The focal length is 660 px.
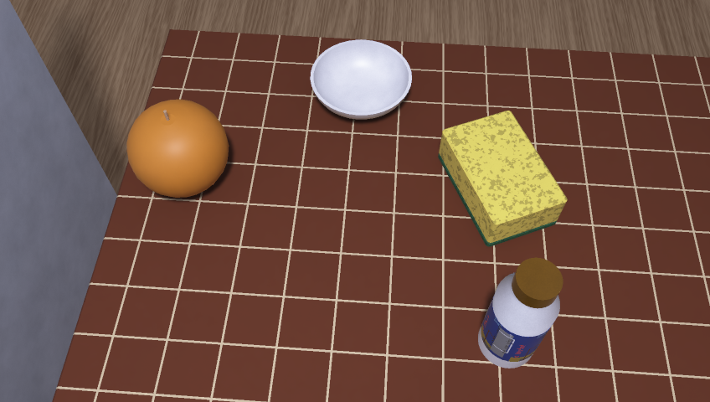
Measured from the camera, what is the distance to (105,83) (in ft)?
5.38

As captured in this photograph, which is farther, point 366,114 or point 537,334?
point 366,114

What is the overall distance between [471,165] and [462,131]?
3.6 cm

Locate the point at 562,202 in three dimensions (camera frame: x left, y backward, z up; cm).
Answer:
(-16.9, -54.2, -0.1)

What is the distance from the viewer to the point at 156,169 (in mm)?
534

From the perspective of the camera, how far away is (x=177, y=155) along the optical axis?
0.53 meters

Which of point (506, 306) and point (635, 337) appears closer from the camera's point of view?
point (506, 306)

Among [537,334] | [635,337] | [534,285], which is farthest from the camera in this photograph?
[635,337]

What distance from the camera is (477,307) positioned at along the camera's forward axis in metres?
0.53

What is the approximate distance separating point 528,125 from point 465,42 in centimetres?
113.9

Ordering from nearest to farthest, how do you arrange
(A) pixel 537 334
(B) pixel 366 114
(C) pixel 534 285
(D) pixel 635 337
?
(C) pixel 534 285, (A) pixel 537 334, (D) pixel 635 337, (B) pixel 366 114

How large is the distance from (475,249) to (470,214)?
0.103ft

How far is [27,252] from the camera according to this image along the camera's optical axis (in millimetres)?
768

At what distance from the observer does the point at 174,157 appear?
1.741ft

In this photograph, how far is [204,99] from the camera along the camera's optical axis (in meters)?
0.65

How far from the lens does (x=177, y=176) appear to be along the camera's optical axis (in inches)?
21.15

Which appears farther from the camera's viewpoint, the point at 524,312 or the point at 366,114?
the point at 366,114

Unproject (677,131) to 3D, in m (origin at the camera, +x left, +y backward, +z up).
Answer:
(-0.306, -0.630, 0.066)

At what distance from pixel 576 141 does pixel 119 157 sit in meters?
1.16

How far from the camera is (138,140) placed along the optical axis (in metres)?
0.54

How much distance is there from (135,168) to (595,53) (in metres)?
0.47

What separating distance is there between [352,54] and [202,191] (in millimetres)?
209

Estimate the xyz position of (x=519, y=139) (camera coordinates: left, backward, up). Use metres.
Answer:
(-0.142, -0.575, 0.053)
